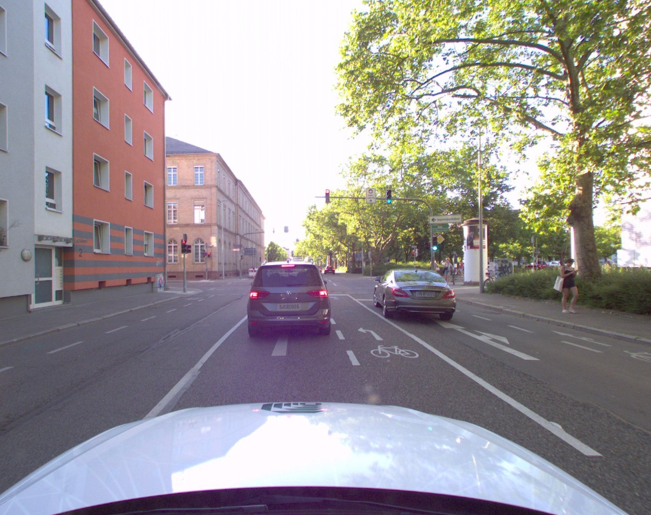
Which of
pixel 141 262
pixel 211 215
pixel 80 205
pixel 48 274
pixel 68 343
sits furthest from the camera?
pixel 211 215

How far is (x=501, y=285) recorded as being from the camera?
17.5 meters

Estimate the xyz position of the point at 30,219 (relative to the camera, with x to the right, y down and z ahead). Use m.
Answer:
(-9.29, -1.20, 10.62)

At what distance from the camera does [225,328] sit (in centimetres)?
872

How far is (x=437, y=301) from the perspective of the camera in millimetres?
9769

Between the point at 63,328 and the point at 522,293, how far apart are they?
1616cm

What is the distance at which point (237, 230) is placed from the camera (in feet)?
169

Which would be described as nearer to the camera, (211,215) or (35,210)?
(35,210)

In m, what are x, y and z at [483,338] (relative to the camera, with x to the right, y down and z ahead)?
(3.19, 1.65, 8.00)

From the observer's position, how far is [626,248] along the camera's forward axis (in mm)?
27078

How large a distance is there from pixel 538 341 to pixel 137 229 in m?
17.8

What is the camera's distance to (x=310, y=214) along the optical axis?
6571cm

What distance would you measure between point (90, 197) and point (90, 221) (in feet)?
3.17

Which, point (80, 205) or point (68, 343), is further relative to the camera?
point (80, 205)

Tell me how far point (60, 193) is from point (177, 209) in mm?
27545

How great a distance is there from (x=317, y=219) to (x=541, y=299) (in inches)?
2109

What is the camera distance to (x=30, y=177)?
1068 centimetres

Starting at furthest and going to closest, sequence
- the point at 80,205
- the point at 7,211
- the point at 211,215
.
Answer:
the point at 211,215
the point at 80,205
the point at 7,211

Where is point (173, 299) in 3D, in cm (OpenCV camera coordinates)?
(-743, 200, 1709)

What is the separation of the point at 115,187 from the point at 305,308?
13.5 m

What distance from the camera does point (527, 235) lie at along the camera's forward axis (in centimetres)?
5084

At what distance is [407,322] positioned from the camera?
390 inches

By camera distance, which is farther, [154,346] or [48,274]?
[48,274]
